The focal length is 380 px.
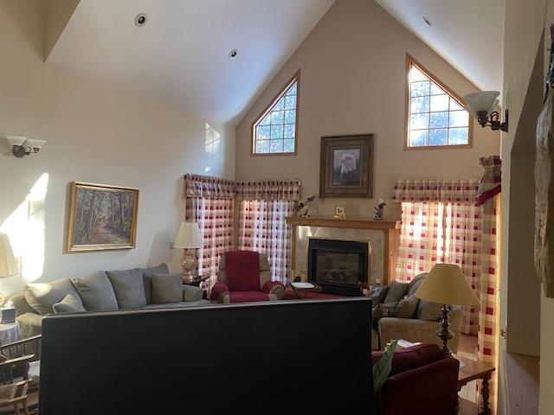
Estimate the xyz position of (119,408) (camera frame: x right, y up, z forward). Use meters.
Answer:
(-0.37, -0.48, 0.91)

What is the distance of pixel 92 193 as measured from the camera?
5027 mm

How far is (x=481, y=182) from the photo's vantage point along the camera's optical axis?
418 cm

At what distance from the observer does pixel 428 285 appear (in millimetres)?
3047

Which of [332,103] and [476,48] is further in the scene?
[332,103]

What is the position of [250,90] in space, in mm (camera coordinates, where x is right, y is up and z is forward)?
(-506, 2247, 7312)

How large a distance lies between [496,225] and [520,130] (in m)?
2.70

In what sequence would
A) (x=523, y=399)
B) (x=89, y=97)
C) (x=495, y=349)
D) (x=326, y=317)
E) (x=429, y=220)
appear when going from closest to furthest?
(x=326, y=317)
(x=523, y=399)
(x=495, y=349)
(x=89, y=97)
(x=429, y=220)

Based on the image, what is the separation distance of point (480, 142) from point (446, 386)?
15.1 ft

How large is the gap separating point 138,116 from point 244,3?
224 centimetres

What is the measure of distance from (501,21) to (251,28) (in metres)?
3.71

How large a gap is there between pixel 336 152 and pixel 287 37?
7.28ft

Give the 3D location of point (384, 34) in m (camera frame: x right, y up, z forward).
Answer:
(1.88, 3.02, 6.64)

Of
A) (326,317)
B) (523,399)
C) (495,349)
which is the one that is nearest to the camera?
(326,317)

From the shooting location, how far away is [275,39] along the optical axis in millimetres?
6555

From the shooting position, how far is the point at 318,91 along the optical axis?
7.23m

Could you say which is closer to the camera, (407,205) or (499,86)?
(499,86)

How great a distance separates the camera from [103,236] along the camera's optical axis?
5.18 meters

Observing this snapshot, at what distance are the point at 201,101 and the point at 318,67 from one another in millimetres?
2325

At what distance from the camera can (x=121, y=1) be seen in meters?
4.30

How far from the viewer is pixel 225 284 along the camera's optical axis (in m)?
6.27

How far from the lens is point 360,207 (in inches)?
269

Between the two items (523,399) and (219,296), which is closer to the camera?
(523,399)
